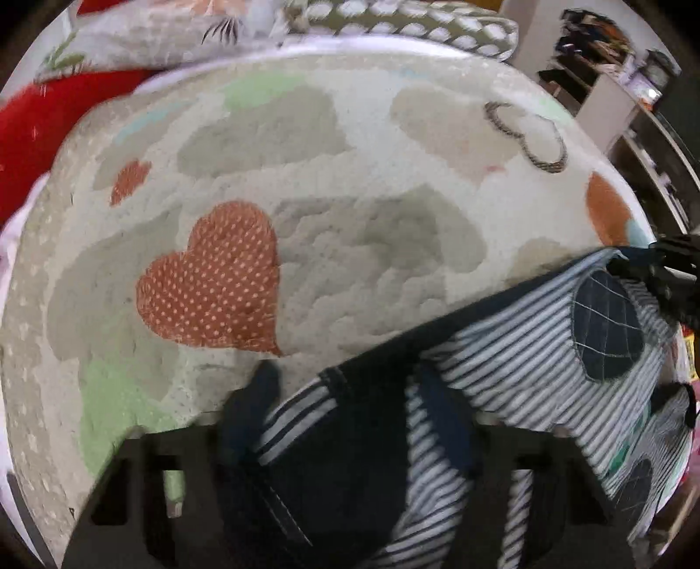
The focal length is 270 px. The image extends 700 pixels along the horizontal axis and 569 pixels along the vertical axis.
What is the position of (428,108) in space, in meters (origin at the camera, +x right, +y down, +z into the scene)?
(0.071, -0.162, 0.187)

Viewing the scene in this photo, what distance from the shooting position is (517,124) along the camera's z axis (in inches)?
7.59

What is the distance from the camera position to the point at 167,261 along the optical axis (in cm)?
12.9

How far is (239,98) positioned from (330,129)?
0.322 ft

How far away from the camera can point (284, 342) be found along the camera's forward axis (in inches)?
4.65

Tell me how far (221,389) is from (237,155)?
0.15 metres

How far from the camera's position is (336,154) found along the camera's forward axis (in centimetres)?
15.9

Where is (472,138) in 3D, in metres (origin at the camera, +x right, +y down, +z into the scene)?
(0.104, -0.129, 0.178)

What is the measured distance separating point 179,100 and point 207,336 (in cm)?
26.0

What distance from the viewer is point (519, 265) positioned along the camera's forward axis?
139 mm

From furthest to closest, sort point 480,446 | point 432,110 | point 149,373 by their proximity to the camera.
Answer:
point 432,110, point 149,373, point 480,446

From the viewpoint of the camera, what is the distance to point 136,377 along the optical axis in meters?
0.10

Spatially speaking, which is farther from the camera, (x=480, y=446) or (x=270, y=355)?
(x=270, y=355)

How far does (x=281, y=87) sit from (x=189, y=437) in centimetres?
26.2

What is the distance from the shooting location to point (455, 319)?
0.397 feet

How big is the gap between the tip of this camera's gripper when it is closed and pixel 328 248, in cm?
5.9

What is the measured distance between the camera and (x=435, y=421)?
89 mm

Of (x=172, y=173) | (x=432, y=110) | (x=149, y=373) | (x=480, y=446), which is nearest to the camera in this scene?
(x=480, y=446)

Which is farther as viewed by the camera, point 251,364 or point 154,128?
point 154,128

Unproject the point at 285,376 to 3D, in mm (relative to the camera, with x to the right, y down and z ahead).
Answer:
(-27, 36, 113)

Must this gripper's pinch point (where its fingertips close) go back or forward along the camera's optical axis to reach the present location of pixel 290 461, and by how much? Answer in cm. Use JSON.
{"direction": "back", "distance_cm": 3.3}

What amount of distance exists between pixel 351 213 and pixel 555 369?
150 mm

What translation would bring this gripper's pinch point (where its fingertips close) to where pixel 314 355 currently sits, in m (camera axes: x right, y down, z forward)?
(-0.014, -0.008, -0.014)

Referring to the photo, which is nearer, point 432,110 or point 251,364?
point 251,364

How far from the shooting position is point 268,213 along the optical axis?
14.0cm

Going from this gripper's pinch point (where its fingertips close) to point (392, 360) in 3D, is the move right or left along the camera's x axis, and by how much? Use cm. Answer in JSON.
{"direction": "right", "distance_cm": 2.0}

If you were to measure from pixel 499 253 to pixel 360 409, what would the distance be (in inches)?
4.61
